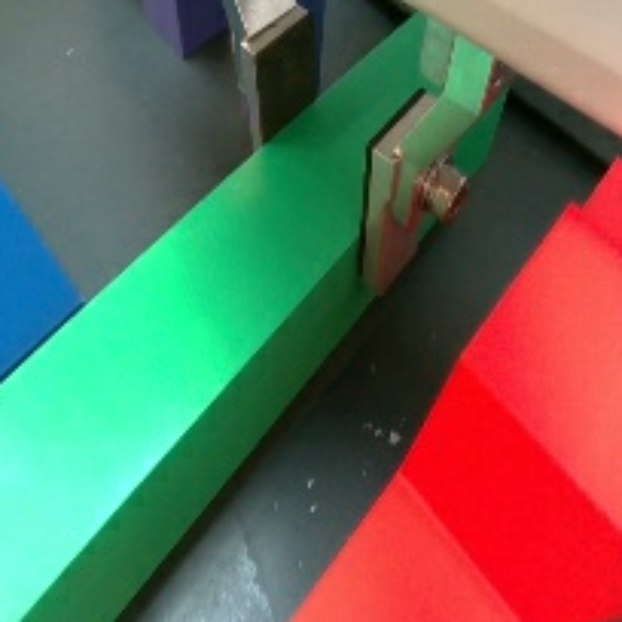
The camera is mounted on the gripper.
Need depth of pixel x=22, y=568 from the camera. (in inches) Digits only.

3.8

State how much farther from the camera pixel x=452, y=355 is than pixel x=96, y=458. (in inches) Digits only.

2.7

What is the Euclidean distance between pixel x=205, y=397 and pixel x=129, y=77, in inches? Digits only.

6.3

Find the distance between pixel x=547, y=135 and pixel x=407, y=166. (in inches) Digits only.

5.9

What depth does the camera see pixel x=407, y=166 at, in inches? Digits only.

4.5

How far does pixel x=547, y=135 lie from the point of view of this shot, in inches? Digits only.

9.0

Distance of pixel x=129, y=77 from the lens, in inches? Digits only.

8.8

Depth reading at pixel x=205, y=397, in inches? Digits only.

4.5

